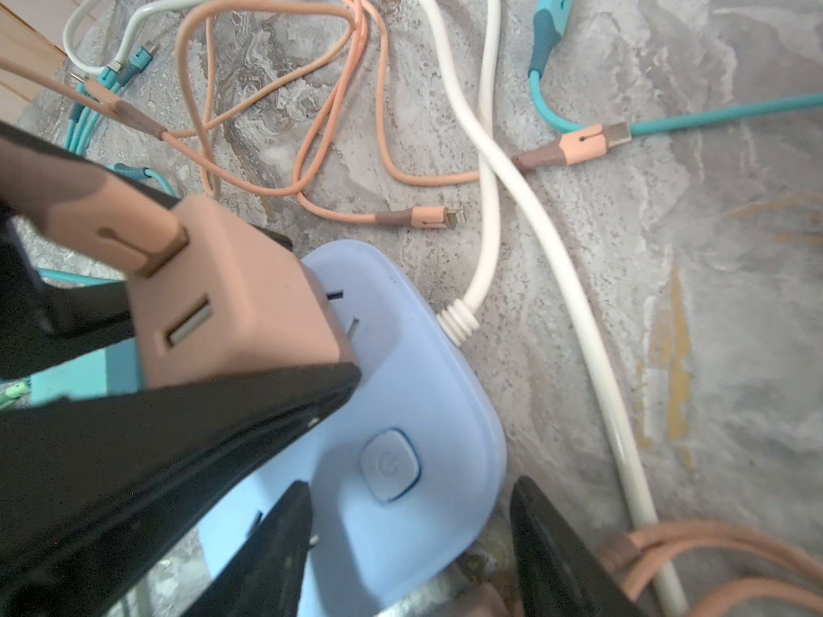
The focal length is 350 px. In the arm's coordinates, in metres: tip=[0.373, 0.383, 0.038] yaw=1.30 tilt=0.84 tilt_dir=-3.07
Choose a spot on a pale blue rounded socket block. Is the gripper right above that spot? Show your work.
Pale blue rounded socket block: at (387, 543)
Spot straight below the gripper: (405, 498)
Gap right in the picture ≈ -0.003 m
Gap up in the picture ≈ -0.009 m
Picture right, in the arm's axes = (cos(yaw), sin(yaw)) = (cos(1.30), sin(1.30)) = (0.267, 0.964)
Picture up, in the arm's axes = (-sin(yaw), cos(yaw)) = (-0.964, 0.267)
Move = gap right × picture right + gap up × picture up = -0.003 × (0.267, 0.964) + (-0.009) × (-0.964, 0.267) = (0.008, -0.005) m
Goal = tip + move = (0.373, 0.383) + (0.008, -0.005) = (0.381, 0.378) m
Length of the move = √(0.008² + (-0.005)²) = 0.009 m
Lined up (within 0.02 m)? 0.009 < 0.02, so yes
